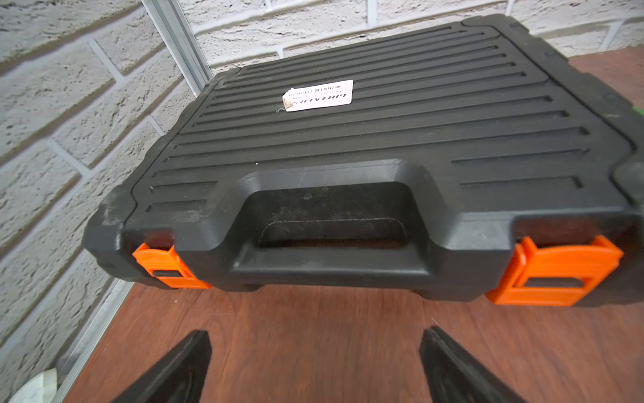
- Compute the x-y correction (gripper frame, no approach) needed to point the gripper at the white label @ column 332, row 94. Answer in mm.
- Right by 12 mm, then up by 79 mm
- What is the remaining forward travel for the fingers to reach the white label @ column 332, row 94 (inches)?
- Approximately 6.2 in
